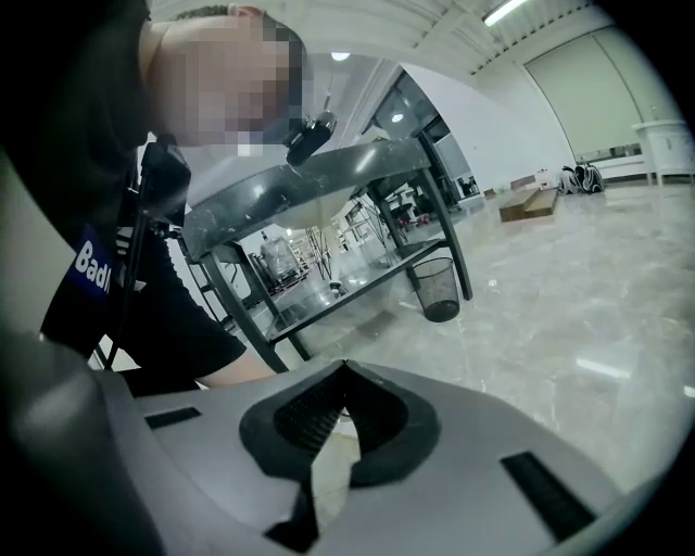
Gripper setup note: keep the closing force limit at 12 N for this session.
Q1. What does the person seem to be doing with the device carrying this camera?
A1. Handling or setting up a gripper

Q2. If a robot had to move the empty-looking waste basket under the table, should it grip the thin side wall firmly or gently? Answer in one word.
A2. Gently

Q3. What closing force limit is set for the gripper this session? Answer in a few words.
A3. 12 N

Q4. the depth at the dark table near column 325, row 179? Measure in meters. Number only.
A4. 0.49

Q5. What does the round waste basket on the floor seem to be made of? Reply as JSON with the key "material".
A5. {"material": "mesh, probably metal"}

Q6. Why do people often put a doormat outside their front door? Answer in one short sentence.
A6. It lets people wipe dirt off their shoes before going inside.

